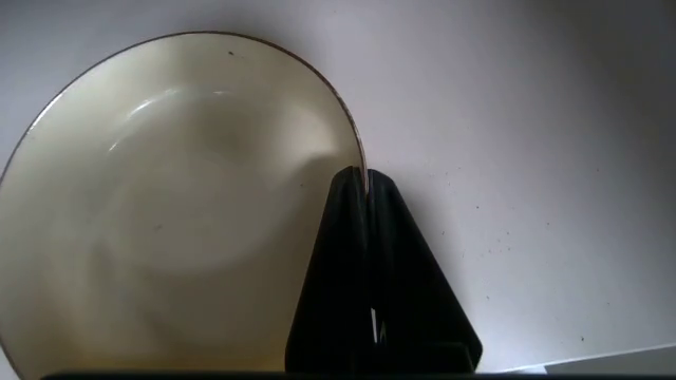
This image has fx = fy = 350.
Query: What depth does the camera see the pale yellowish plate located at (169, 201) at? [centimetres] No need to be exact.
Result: 17 cm
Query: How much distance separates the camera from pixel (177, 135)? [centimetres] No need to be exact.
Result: 18 cm
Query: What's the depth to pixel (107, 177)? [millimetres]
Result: 170 mm
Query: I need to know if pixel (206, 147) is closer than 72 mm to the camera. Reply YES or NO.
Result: NO
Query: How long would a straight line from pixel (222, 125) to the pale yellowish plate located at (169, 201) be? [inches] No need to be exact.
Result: 2 in
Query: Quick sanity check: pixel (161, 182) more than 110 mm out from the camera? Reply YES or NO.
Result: YES
